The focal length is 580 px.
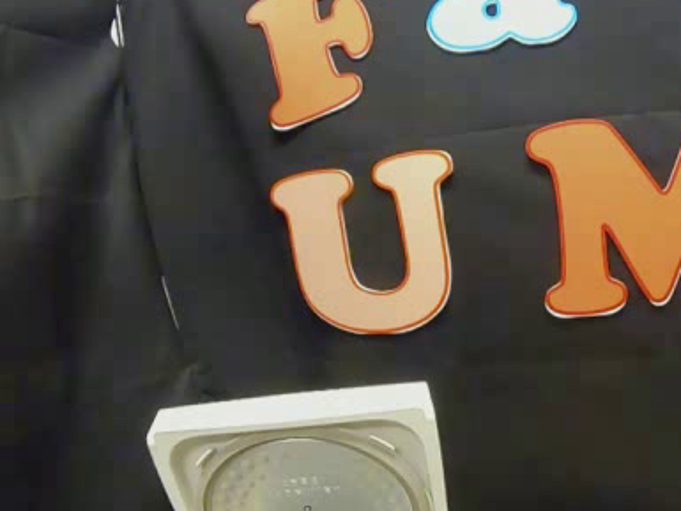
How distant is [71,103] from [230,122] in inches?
13.40

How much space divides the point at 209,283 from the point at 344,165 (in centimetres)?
39.0

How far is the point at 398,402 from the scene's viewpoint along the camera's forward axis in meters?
0.402

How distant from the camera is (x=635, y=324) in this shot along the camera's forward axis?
0.736 metres

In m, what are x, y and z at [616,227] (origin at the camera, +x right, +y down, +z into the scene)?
(0.394, -0.054, 0.744)

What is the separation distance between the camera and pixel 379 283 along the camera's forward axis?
0.940m

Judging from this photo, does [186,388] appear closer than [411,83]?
No

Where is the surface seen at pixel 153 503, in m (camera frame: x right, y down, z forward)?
(-0.362, 0.511, 0.921)

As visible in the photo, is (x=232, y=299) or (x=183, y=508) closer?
(x=183, y=508)

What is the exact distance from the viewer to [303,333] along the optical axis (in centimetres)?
103.3

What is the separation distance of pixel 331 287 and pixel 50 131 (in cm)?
63.7

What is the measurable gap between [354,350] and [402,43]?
2.006ft

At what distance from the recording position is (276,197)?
103.0cm

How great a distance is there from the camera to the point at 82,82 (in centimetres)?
107.1

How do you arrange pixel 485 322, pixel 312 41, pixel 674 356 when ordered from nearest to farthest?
pixel 674 356
pixel 485 322
pixel 312 41

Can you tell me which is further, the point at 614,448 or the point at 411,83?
the point at 411,83

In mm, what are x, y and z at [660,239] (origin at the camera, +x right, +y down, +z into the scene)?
(453, -36, 714)

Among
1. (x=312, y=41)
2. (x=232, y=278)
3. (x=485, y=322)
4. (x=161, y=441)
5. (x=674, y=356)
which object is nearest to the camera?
(x=161, y=441)

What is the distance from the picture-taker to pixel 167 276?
113.9 cm

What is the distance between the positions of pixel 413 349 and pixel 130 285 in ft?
1.839

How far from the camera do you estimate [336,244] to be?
975 mm

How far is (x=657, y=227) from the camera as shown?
0.715 meters

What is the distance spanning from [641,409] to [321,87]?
0.808 m
